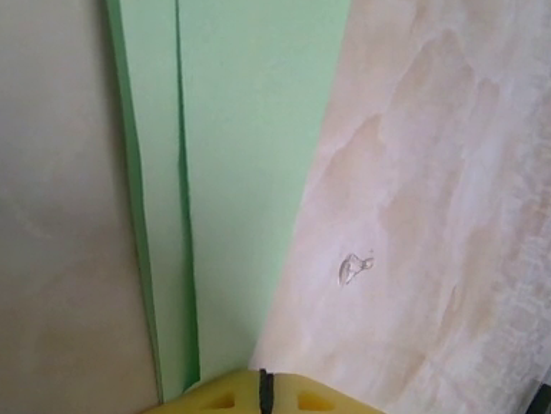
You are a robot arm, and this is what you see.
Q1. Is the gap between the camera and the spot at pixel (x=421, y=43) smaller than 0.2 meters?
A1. Yes

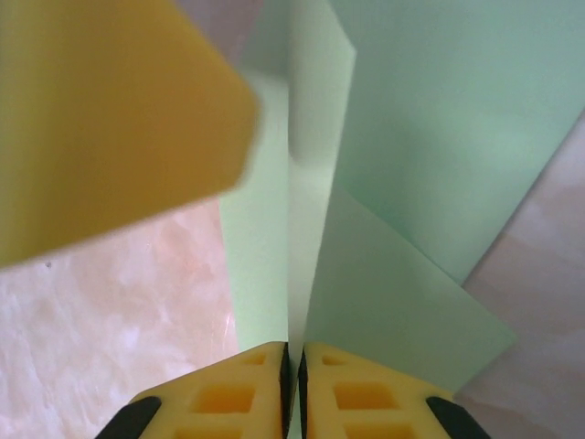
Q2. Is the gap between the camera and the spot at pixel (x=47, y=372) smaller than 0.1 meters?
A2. No

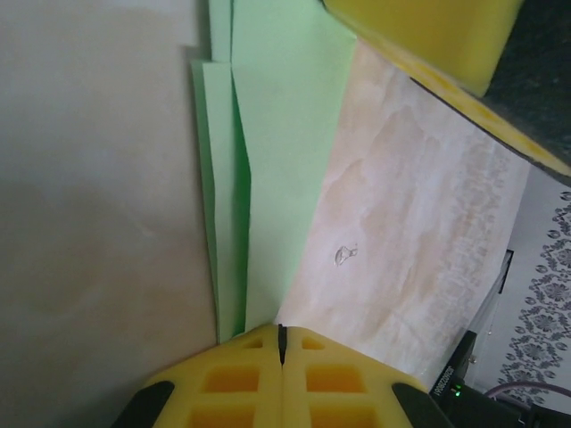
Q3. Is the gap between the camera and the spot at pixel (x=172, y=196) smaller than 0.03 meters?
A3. No

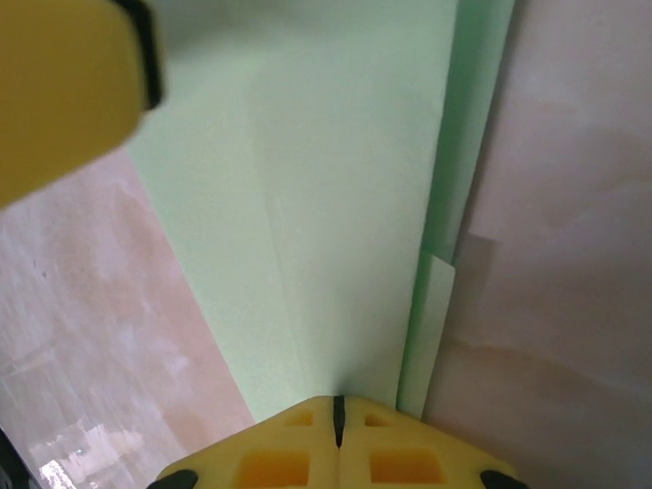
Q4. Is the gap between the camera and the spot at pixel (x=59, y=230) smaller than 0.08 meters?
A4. No

